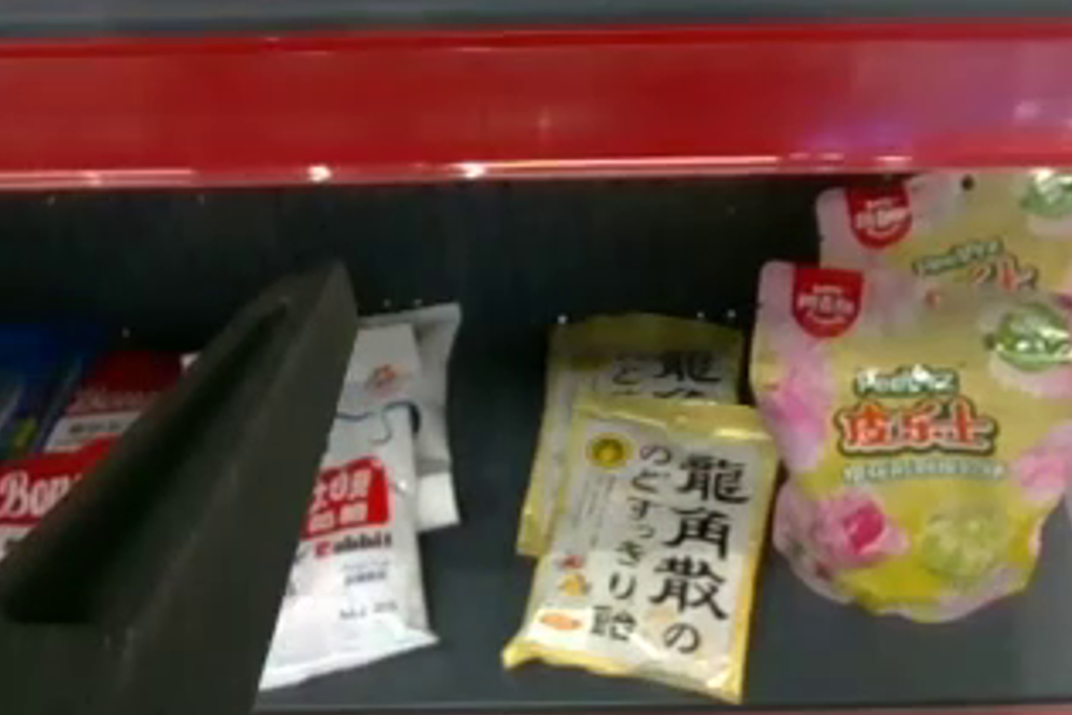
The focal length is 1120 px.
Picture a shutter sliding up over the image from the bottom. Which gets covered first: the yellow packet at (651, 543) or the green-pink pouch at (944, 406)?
the yellow packet
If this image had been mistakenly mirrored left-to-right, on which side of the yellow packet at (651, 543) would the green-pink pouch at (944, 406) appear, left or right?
left
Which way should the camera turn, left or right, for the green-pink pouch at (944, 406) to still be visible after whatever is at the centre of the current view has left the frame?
right
